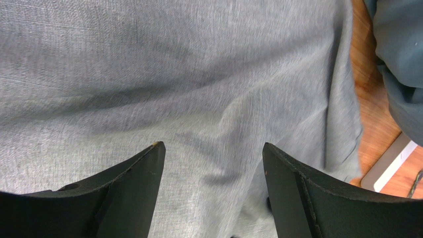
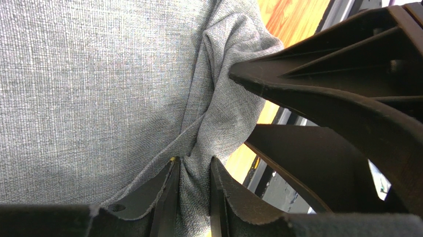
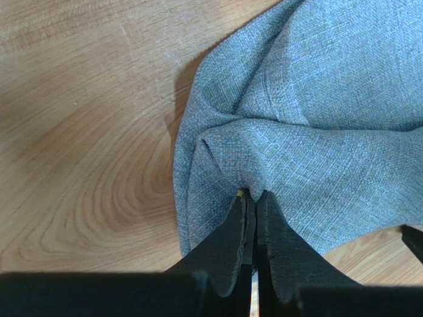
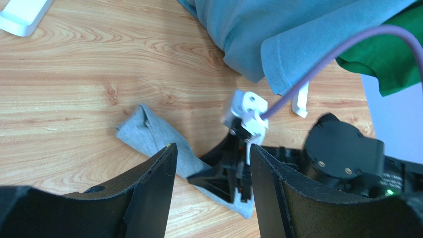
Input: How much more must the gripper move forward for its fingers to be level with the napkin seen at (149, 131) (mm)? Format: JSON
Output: {"result_mm": 107}
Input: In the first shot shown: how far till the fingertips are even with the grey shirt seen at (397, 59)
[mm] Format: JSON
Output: {"result_mm": 108}
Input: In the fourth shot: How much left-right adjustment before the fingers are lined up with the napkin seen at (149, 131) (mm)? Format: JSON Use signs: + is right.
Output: {"right_mm": -96}
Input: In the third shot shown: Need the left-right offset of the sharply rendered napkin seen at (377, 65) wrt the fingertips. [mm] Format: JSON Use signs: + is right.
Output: {"right_mm": 55}
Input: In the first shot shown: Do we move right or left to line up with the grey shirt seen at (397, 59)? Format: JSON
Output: {"result": "right"}
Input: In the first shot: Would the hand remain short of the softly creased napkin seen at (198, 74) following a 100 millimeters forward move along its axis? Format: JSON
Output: {"result": false}
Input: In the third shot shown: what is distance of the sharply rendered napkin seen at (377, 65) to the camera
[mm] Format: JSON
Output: {"result_mm": 182}
